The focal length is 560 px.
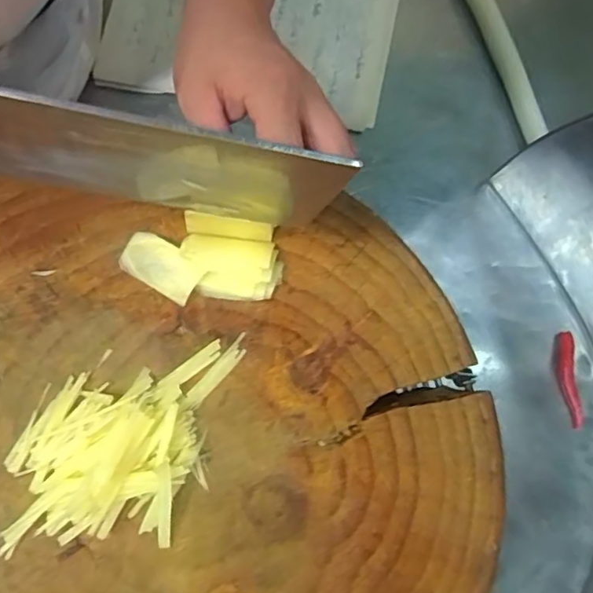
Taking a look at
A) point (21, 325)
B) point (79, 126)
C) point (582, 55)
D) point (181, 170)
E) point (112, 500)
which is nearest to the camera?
point (79, 126)

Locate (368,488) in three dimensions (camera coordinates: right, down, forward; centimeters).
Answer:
(4.0, 11.1, 32.5)

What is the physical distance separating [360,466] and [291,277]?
0.120 m

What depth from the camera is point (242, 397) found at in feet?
1.082

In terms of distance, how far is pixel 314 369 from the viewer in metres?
0.339

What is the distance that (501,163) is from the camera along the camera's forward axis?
0.523 m

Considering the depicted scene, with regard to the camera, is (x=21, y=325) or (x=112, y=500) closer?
(x=112, y=500)

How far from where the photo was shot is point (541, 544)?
446 mm

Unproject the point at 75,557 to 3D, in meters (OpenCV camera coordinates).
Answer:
(-0.124, 0.146, 0.297)

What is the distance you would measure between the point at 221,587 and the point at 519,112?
468mm

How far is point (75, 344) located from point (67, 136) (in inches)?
5.35

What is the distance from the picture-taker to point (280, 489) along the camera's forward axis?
1.048 feet

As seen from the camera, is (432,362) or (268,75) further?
(432,362)

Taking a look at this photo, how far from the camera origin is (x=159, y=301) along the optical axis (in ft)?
1.106

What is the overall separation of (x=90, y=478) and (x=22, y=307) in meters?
0.116

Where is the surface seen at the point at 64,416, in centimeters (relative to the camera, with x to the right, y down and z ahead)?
(-13.4, 6.9, 30.8)

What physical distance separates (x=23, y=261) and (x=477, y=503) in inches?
12.00

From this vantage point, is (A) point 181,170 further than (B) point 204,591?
No

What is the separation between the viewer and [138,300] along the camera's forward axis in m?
0.337

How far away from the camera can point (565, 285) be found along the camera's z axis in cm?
49.9

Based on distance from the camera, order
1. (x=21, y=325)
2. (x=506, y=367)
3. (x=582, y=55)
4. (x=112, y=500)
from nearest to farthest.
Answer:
(x=112, y=500) < (x=21, y=325) < (x=506, y=367) < (x=582, y=55)

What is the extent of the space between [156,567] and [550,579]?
12.32 inches

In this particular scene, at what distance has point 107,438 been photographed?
29.6cm
